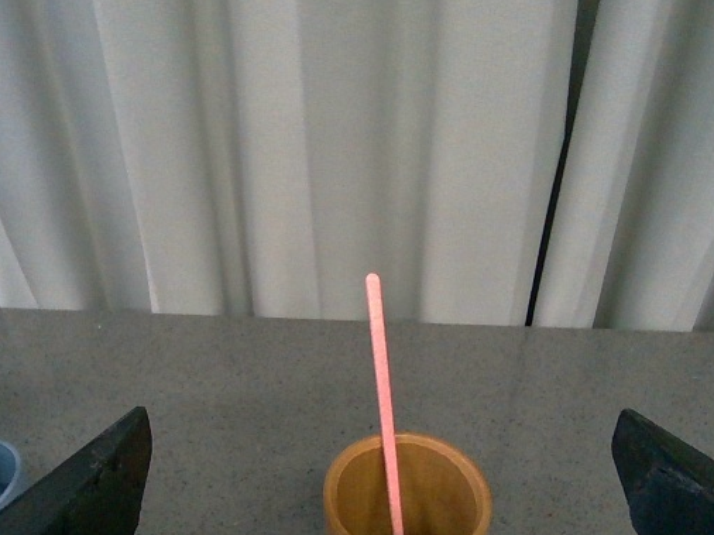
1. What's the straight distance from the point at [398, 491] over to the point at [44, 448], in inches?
13.4
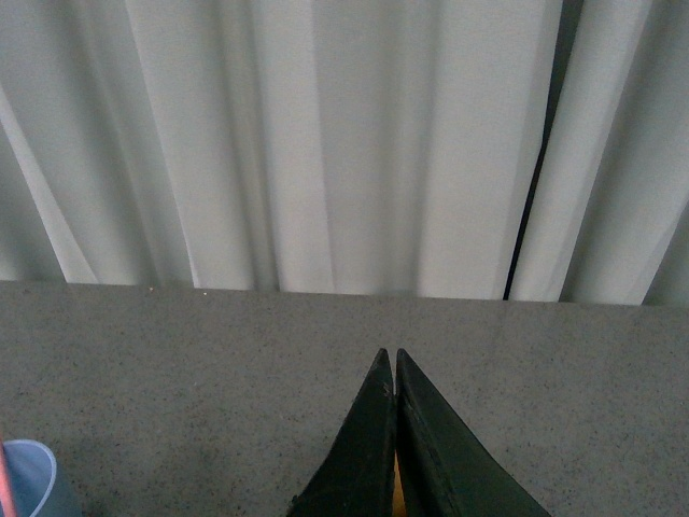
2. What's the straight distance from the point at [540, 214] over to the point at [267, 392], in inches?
15.3
